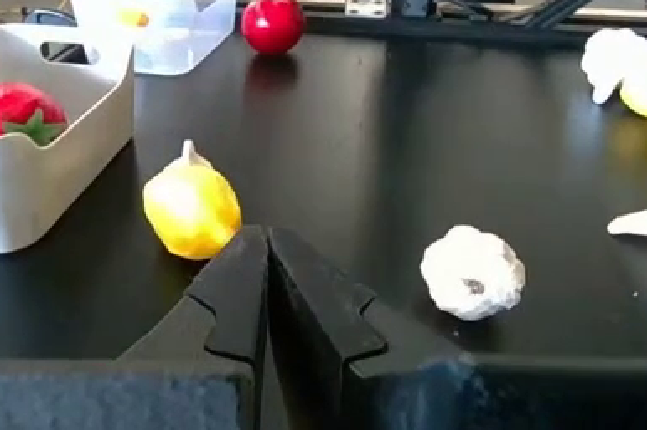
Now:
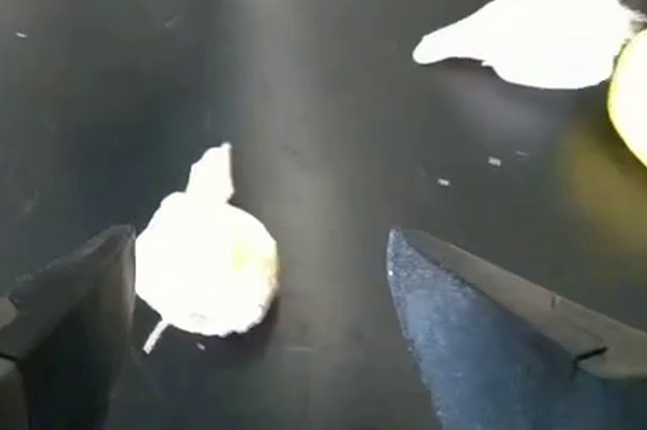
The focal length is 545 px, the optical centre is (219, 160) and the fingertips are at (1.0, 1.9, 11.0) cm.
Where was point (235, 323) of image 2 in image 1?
[496, 297]
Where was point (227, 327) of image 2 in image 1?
[490, 298]
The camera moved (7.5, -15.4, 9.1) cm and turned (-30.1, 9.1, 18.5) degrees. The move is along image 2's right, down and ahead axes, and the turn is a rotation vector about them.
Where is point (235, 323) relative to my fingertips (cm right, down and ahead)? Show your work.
Match in image 1: (496, 297)
Lens distortion: small
With the camera's turn undone = (496, 297) rotated by (30.1, -9.1, -18.5) degrees = (386, -73)
Disparity in y = -73 − 323 = -396 px
Pixels from centre = -73 − 160 = -233 px
Depth = (focal length × move down − pixels from centre × move ahead) ÷ disparity = (545 × (-15.4) − (-233) × 9.1) ÷ (-396) = (-8393 − (-2120.3)) ÷ (-396) = -6272.7 ÷ (-396) = 15.8 cm
Right of the camera = (x − centre x) × depth ÷ focal length = (235 − 219) × 15.8 ÷ 545 = 0.5 cm
Down from the camera = (y − centre y) × depth ÷ focal length = (323 − 160) × 15.8 ÷ 545 = 4.7 cm
From the fingertips = (right, down, depth) − fingertips = (0.5, 4.7, 15.8) − (1.0, 1.9, 11.0) = (-0.5, 2.8, 4.8) cm
Between the fingers? no
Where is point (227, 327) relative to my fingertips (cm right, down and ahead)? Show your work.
Match in image 1: (490, 298)
Lens distortion: small
With the camera's turn undone = (490, 298) rotated by (30.1, -9.1, -18.5) degrees = (381, -70)
Disparity in y = -70 − 327 = -397 px
Pixels from centre = -70 − 160 = -230 px
Depth = (focal length × move down − pixels from centre × move ahead) ÷ disparity = (545 × (-15.4) − (-230) × 9.1) ÷ (-397) = (-8393 − (-2093)) ÷ (-397) = -6300 ÷ (-397) = 15.9 cm
Right of the camera = (x − centre x) × depth ÷ focal length = (227 − 219) × 15.9 ÷ 545 = 0.2 cm
Down from the camera = (y − centre y) × depth ÷ focal length = (327 − 160) × 15.9 ÷ 545 = 4.9 cm
From the fingertips = (right, down, depth) − fingertips = (0.2, 4.9, 15.9) − (1.0, 1.9, 11.0) = (-0.8, 3.0, 4.9) cm
Between the fingers? no
